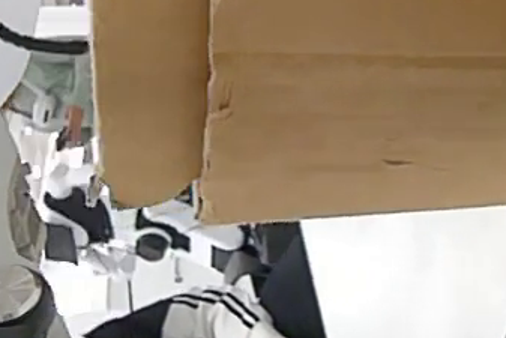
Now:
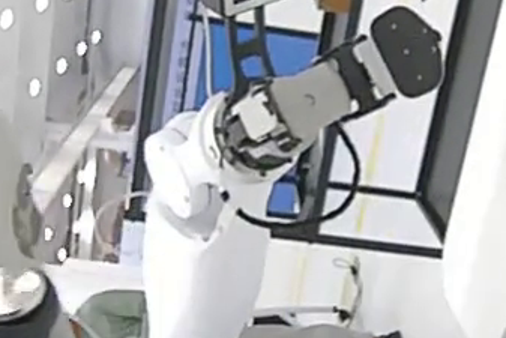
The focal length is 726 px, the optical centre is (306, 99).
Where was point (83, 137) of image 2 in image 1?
out of view
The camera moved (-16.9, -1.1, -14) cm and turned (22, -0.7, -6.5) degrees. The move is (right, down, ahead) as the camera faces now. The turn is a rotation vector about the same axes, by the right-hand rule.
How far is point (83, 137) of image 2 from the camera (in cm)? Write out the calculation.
Same point in image 1: out of view, so can't triangulate
Estimated depth ≈ 578.8 cm
